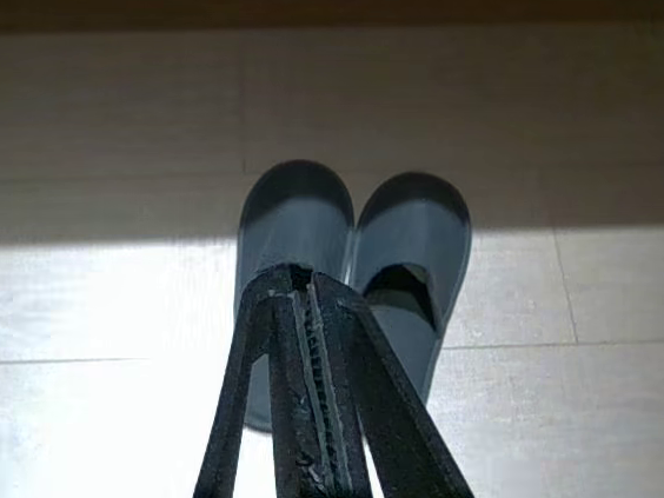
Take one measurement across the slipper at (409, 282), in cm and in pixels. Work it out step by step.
Actual size ≈ 10.1 cm
Edge pixels: (354, 266), (456, 297)
Size in the image = √((456 − 354)² + (297 − 266)²) = 107 px
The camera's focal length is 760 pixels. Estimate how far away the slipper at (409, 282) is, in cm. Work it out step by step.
Depth = focal length × actual size / size in the image = 760 × 10.1 / 107 = 71.7 cm
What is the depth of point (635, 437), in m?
0.684
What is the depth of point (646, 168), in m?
0.789
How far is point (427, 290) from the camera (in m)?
0.684
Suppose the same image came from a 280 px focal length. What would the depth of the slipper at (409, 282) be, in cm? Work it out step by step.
Depth = focal length × actual size / size in the image = 280 × 10.1 / 107 = 26.4 cm
